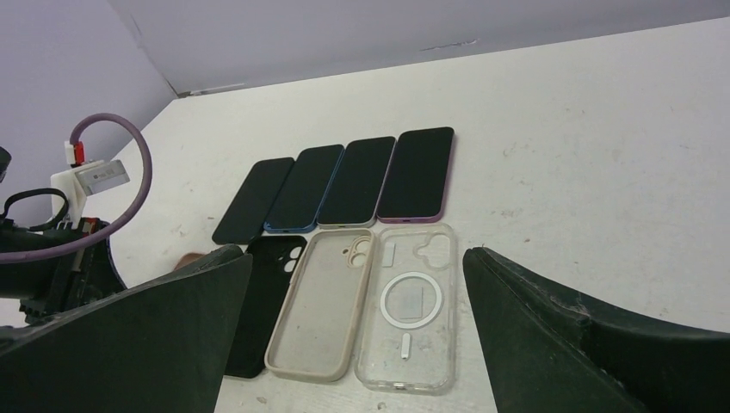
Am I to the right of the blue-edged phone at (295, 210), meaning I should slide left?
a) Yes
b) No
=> a
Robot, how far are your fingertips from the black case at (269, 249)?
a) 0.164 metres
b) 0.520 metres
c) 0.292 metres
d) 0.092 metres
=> c
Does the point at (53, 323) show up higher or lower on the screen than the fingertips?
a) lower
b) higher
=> a
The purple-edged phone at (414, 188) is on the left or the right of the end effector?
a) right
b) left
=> a
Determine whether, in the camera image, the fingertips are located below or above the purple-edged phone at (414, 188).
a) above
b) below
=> b
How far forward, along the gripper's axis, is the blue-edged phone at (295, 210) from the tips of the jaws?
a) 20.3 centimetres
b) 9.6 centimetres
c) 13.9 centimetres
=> a
